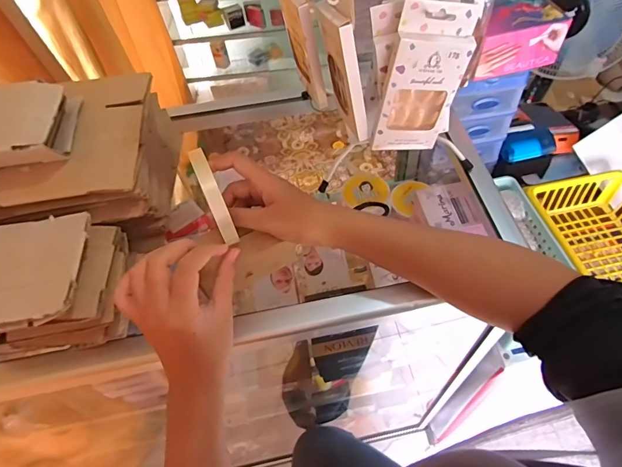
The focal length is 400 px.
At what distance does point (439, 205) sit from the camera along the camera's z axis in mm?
535

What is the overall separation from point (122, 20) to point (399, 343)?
55.19 inches

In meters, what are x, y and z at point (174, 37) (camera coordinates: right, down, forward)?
(-0.639, -0.930, 1.944)

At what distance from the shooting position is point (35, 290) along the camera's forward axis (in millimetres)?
364

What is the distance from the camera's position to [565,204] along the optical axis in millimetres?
723

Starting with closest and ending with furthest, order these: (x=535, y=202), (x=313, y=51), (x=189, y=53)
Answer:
(x=313, y=51), (x=535, y=202), (x=189, y=53)

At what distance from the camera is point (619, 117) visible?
770 millimetres

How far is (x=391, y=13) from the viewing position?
32.8 cm

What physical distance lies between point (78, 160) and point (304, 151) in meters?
1.610

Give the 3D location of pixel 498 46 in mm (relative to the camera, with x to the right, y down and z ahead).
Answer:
(260, -258, 531)

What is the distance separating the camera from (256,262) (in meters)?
0.426

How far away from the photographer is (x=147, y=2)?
4.760 ft

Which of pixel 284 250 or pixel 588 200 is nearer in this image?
pixel 284 250

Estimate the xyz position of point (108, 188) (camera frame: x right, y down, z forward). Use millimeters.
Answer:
(-196, -44, 407)

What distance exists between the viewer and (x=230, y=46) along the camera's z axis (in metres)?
1.877

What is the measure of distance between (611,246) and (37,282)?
835 millimetres

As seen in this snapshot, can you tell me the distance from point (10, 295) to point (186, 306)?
16.2cm

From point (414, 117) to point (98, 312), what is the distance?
351 mm

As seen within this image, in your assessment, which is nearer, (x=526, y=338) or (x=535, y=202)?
(x=526, y=338)

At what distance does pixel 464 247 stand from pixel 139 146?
0.354 metres

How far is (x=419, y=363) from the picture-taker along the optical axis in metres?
1.379

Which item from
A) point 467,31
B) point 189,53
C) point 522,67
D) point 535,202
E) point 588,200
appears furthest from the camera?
point 189,53
